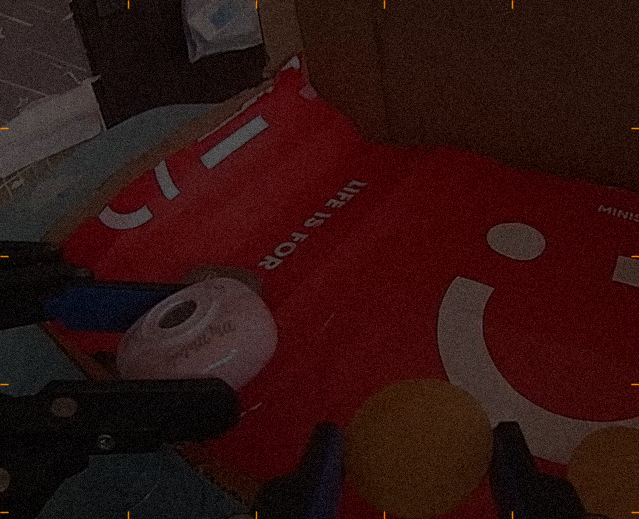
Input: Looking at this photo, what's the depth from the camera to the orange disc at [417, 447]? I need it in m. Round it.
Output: 0.11
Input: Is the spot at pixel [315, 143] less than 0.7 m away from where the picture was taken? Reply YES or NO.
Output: YES.
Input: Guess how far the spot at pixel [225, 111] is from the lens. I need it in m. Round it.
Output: 0.32
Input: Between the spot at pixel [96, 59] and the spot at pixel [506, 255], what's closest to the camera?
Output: spot at pixel [506, 255]
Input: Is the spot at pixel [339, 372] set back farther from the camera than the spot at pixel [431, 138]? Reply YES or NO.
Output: NO.
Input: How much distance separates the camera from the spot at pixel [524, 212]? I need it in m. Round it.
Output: 0.26
